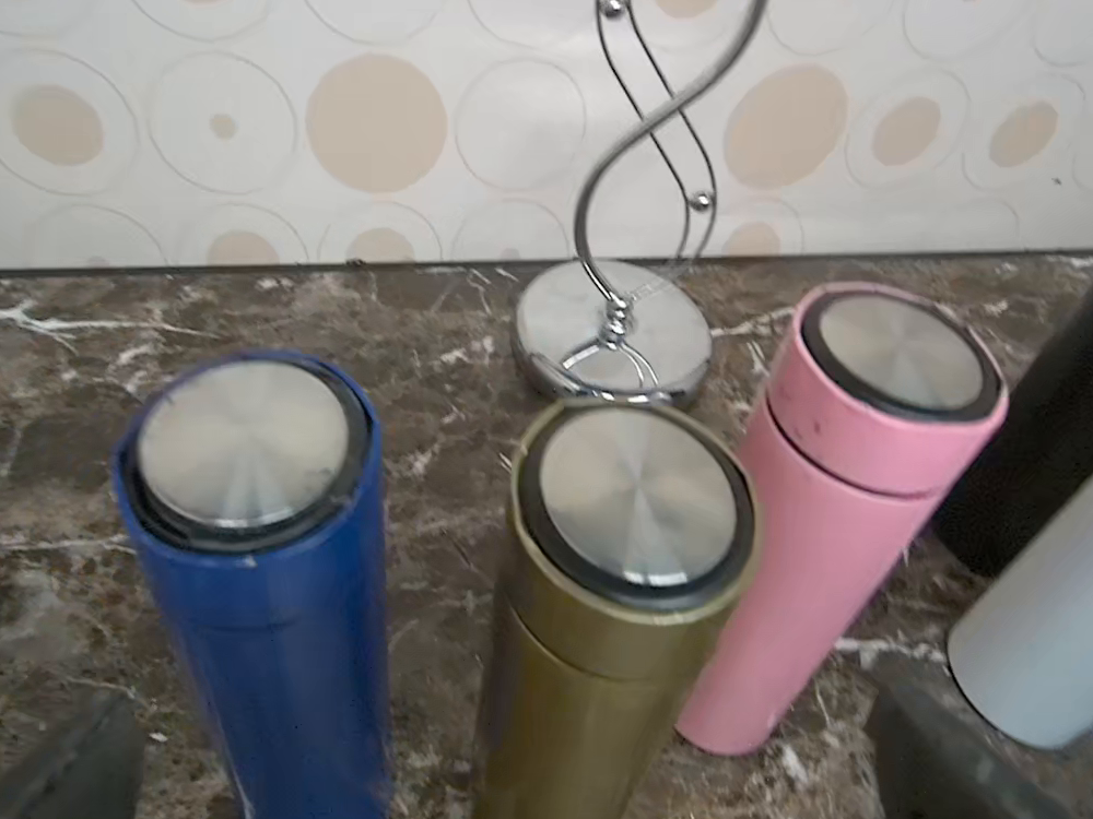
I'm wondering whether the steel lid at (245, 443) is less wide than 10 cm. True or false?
True.
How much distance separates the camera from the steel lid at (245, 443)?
Roughly 17.7 cm.
